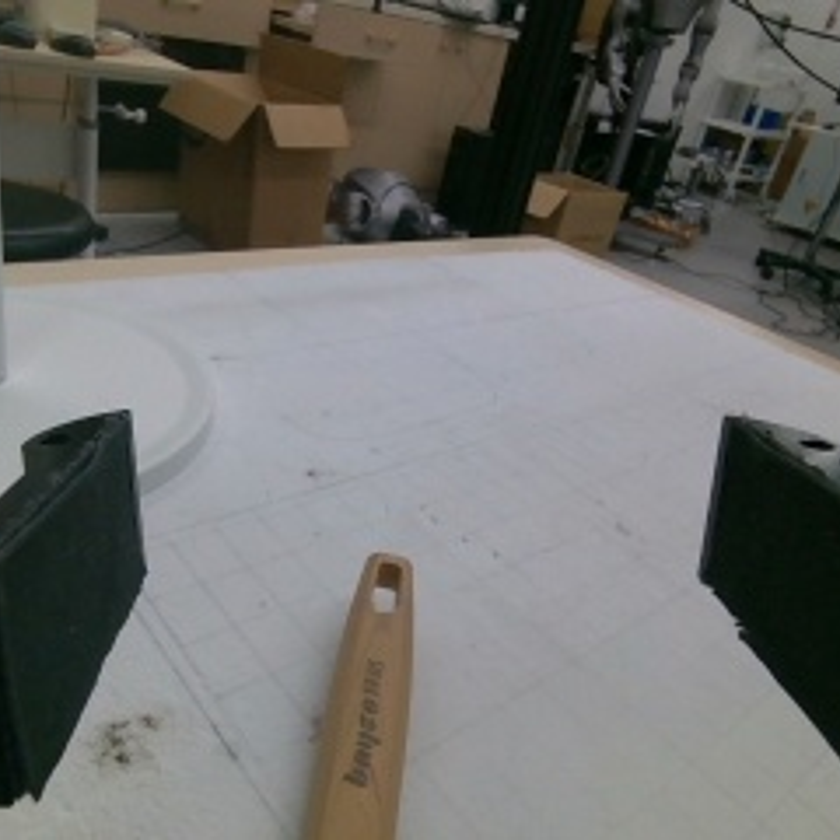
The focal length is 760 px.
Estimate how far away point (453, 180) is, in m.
3.440
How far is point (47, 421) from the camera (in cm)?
33.2
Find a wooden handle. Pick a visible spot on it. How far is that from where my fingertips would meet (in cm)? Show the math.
Where the fingertips would meet: pixel (415, 469), depth ≈ 11.4 cm
Wooden handle: pixel (362, 750), depth ≈ 20.0 cm
Forward = object depth - fingertip depth = 20.0 - 11.4 = 8.6 cm
Right of the fingertips ≈ -0.7 cm
Down from the fingertips ≈ 8.0 cm
Straight-line distance = sqrt(forward^2 + right^2 + down^2) = sqrt(8.6^2 + (-0.7)^2 + 8.0^2) = 11.8 cm
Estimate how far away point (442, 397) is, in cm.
44.2
